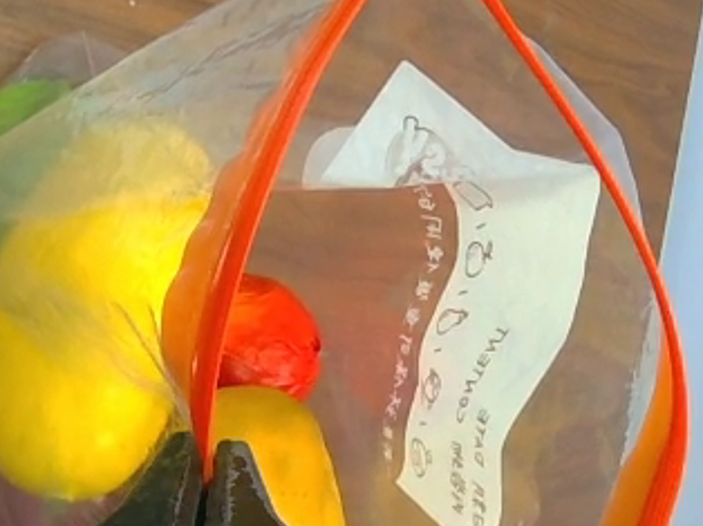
1. Work out whether the point at column 690, row 115 or the point at column 180, row 12 is the more distant one. Tell me briefly.
the point at column 690, row 115
2. The point at column 126, row 345: more than 4.6 in from the lens or not?
yes
3. I'd like to know which is nearer the camera: the point at column 90, row 10 or the point at column 699, row 110. Tell me briefly.
The point at column 90, row 10 is nearer the lens.
4. How long would a straight line from the point at column 180, row 12 to the point at column 126, row 345 be? Tell me briefly.
Roughly 8.2 in.
5. Straight-line distance, the point at column 90, row 10 to the point at column 21, row 296? Tell me briefly.
I get 6.5 in.
